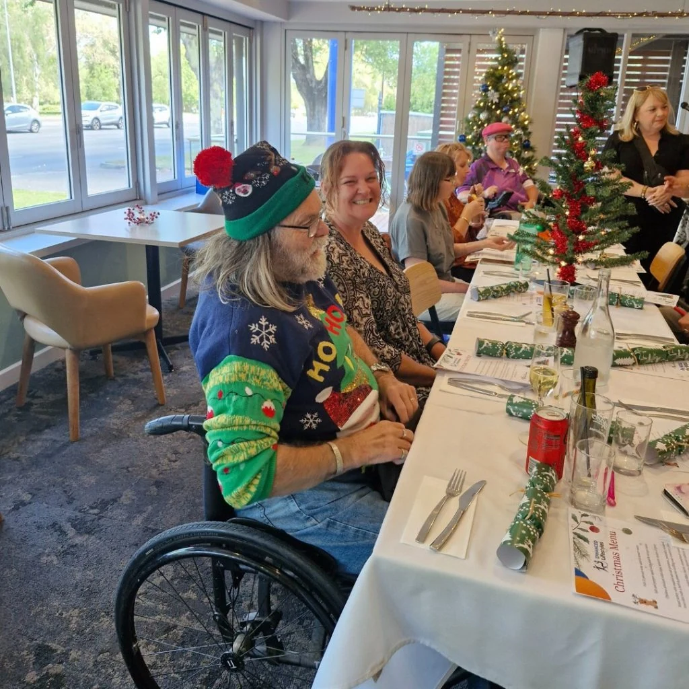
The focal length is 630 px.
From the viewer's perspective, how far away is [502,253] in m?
3.08

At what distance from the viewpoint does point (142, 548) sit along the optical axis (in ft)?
3.92

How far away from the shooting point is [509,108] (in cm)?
659

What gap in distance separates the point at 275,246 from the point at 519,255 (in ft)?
5.34

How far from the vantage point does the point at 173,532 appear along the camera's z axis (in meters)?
1.16

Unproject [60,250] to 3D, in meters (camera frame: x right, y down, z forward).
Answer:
(-1.61, -0.53, 3.56)

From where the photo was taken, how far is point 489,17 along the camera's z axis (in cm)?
659

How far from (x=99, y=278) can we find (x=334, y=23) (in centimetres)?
447

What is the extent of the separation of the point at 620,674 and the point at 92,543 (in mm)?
1681

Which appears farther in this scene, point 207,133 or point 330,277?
point 207,133

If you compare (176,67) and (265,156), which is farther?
(176,67)

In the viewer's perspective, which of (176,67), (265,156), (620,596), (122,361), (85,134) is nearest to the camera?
(620,596)

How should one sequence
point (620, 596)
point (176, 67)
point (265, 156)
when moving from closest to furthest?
point (620, 596)
point (265, 156)
point (176, 67)

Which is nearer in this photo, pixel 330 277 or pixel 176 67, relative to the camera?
pixel 330 277

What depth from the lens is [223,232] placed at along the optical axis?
1320mm

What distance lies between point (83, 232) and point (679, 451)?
297cm

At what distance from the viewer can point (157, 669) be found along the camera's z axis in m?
1.57

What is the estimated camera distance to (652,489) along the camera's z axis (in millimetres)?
1076

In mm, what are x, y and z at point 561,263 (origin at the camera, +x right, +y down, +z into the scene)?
(794, -297, 2295)

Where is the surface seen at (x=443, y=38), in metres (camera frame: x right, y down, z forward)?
(1.09, -3.35, 6.87)

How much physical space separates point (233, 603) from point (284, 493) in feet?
1.31

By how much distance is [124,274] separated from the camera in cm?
425

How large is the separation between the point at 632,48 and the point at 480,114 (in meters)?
1.77
